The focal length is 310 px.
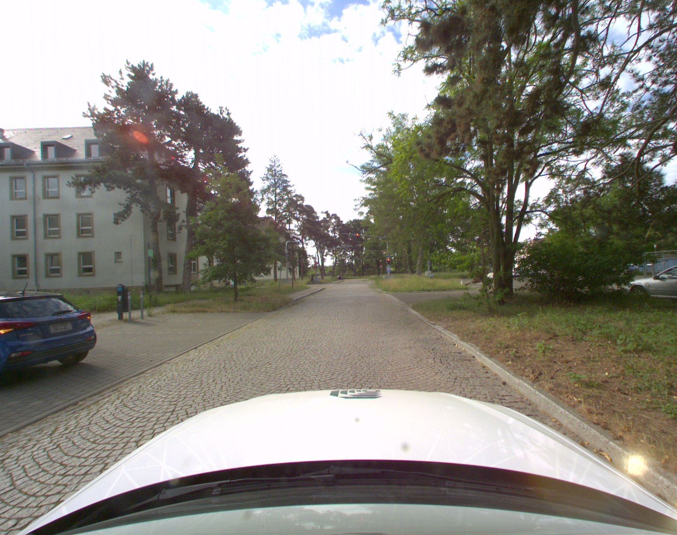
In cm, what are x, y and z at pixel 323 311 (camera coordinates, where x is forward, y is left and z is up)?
(1283, 59, -181)

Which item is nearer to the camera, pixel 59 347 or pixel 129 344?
pixel 59 347

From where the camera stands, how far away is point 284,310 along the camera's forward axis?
14.9 metres

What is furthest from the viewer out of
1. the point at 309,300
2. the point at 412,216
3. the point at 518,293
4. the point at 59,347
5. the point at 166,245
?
the point at 166,245

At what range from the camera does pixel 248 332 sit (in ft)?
30.0

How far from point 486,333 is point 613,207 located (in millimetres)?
6059

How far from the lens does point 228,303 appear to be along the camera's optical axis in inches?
648

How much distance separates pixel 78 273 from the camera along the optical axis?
2847 centimetres

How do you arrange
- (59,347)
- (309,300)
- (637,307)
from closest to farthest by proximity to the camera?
(59,347) < (637,307) < (309,300)

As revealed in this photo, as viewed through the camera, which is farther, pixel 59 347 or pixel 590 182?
pixel 590 182

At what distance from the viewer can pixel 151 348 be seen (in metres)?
7.66

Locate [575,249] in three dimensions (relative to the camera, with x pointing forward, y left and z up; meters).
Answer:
(9.87, -7.82, 0.57)

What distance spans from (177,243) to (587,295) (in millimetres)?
34729

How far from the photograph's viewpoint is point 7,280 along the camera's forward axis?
94.7 ft

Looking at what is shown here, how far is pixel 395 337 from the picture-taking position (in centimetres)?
716

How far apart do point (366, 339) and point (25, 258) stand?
41552 millimetres

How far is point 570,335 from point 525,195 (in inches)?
344

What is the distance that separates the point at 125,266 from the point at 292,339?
1077 inches

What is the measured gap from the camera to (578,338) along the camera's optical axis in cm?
504

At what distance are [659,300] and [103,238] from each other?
36534 mm

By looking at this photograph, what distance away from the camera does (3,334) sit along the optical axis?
16.3ft

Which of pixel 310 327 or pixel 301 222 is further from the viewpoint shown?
pixel 301 222

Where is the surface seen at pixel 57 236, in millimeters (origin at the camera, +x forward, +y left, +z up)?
(28811, 25075, 2731)
